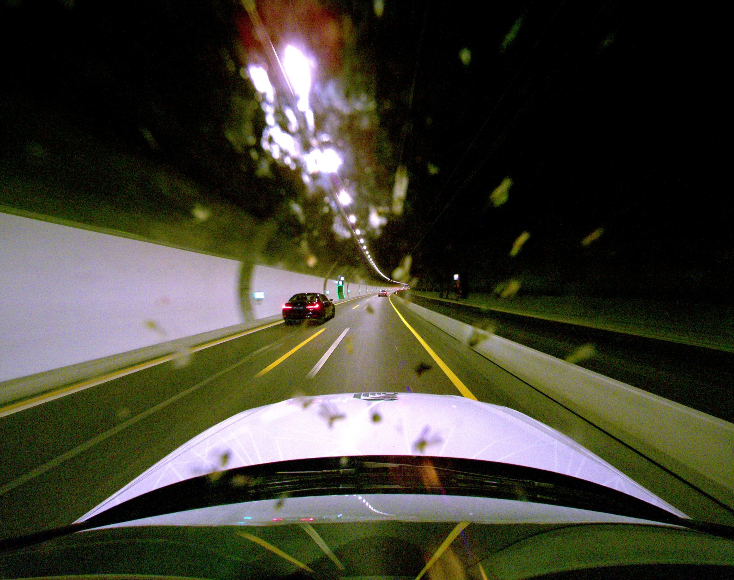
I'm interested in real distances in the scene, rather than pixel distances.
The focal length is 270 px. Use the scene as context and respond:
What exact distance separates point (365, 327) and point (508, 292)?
14560 millimetres

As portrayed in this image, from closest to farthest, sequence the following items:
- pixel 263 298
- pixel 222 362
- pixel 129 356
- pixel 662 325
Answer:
pixel 222 362 → pixel 129 356 → pixel 662 325 → pixel 263 298

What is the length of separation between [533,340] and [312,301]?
25.6 feet

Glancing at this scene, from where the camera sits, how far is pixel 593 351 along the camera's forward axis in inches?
257

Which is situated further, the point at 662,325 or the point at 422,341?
the point at 662,325

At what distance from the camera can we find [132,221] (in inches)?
288

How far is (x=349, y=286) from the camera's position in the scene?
55741mm

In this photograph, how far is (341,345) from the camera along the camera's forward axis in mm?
7572

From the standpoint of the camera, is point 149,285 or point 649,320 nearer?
point 149,285

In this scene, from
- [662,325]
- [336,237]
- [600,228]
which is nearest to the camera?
[662,325]

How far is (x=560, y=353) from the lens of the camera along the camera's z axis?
625 centimetres

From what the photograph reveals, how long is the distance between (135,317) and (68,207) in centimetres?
318

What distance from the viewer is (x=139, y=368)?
18.0 ft

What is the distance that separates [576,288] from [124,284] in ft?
59.3

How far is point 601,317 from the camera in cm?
1183

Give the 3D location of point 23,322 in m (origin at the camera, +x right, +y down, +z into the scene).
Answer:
(-6.76, 0.66, 5.32)

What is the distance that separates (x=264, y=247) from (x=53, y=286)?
31.0ft

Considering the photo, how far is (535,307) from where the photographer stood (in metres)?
17.0

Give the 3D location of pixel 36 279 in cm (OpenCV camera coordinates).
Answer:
(-681, -17, 557)

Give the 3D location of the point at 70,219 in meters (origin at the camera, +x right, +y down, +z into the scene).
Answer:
(-6.55, -1.47, 5.96)

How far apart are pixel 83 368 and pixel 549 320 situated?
15.7 metres

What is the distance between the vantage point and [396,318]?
1473cm

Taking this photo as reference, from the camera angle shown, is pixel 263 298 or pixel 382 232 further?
pixel 382 232
